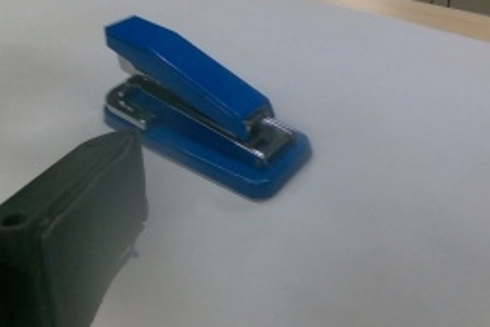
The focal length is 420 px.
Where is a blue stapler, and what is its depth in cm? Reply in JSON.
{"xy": [201, 113], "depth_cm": 22.8}
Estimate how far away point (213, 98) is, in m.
0.212
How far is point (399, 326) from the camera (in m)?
0.158
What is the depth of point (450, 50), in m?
0.326
